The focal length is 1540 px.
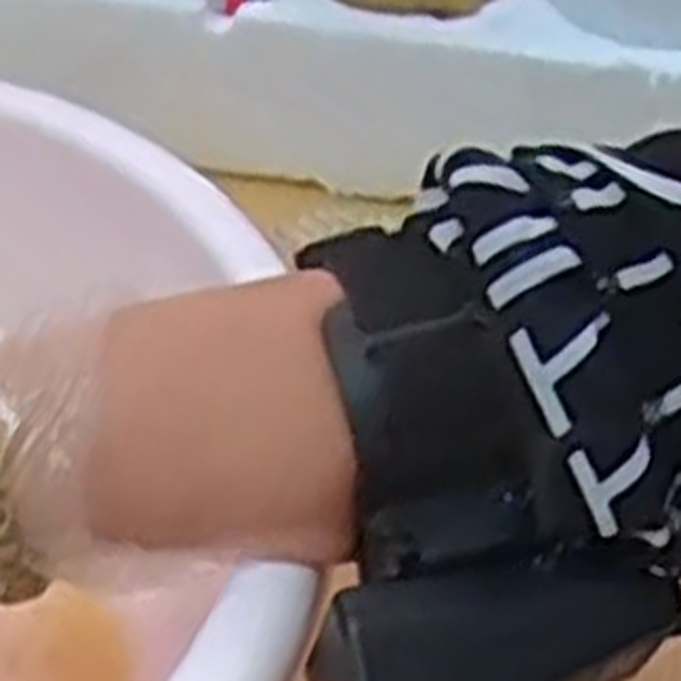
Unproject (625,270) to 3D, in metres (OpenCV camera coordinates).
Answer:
(0.052, -0.013, 0.285)

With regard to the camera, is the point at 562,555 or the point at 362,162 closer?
the point at 562,555

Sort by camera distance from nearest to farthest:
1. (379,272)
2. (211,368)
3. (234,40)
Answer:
(211,368), (379,272), (234,40)

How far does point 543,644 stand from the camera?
0.290 meters

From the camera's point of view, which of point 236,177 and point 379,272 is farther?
point 236,177

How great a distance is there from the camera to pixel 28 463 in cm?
27.0

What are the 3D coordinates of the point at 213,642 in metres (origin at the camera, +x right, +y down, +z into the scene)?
(-0.025, 0.059, 0.295)

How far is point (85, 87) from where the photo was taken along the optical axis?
58.5 cm

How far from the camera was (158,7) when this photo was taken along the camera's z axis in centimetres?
56.2

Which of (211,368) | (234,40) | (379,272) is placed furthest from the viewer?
(234,40)

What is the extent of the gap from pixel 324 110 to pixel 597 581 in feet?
1.035

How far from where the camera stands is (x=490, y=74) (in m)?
0.544

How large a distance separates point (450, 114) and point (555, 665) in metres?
0.305

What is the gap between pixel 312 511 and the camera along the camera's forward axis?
0.293 m

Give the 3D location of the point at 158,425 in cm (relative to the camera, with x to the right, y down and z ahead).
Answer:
(-3.3, 1.5, 27.5)

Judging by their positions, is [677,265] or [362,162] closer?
[677,265]

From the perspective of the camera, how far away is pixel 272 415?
0.280 metres

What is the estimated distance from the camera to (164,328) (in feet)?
0.930

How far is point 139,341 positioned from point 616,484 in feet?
0.296

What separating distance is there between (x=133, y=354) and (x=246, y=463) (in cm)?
2.9

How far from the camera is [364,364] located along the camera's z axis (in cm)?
28.2

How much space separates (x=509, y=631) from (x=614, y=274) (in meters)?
0.070

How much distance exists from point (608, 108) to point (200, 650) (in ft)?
1.009
